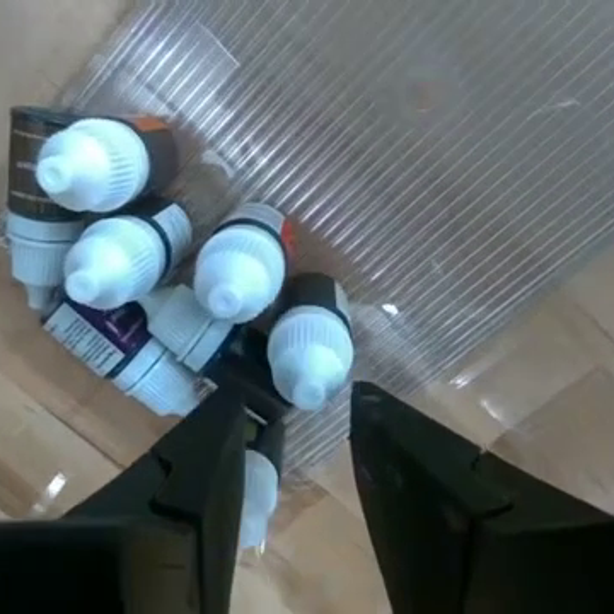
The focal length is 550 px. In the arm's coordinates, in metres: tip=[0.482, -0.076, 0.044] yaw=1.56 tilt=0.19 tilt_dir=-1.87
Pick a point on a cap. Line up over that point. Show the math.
Cap: pixel (311, 347)
Going straight down, the gripper lands at: (302, 403)
Offset right in the picture ≈ 0.001 m
Offset up in the picture ≈ 0.011 m
Picture right, in the arm's axes = (cos(yaw), sin(yaw)) = (cos(1.56), sin(1.56)) = (0.011, 1.000)
Picture up, in the arm's axes = (-sin(yaw), cos(yaw)) = (-1.000, 0.011)
Move = offset right · picture right + offset up · picture up = 0.001 · (0.011, 1.000) + 0.011 · (-1.000, 0.011) = (-0.011, 0.001) m
New position = tip + move = (0.482, -0.076) + (-0.011, 0.001) = (0.471, -0.075) m
Length of the move = √((-0.011)² + 0.001²) = 0.011 m
Lined up already (within 0.02 m)? 0.011 < 0.02, so yes
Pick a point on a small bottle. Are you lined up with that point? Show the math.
Small bottle: pixel (132, 246)
Going straight down, the gripper lands at: (302, 403)
Offset right in the picture ≈ -0.035 m
Offset up in the picture ≈ 0.030 m
Picture right, in the arm's axes = (cos(yaw), sin(yaw)) = (cos(1.56), sin(1.56)) = (0.011, 1.000)
Picture up, in the arm's axes = (-sin(yaw), cos(yaw)) = (-1.000, 0.011)
Move = offset right · picture right + offset up · picture up = -0.035 · (0.011, 1.000) + 0.030 · (-1.000, 0.011) = (-0.030, -0.035) m
New position = tip + move = (0.482, -0.076) + (-0.030, -0.035) = (0.452, -0.111) m
Length of the move = √((-0.030)² + (-0.035)²) = 0.046 m
Lined up (within 0.02 m)? 0.046 ≥ 0.02, so no
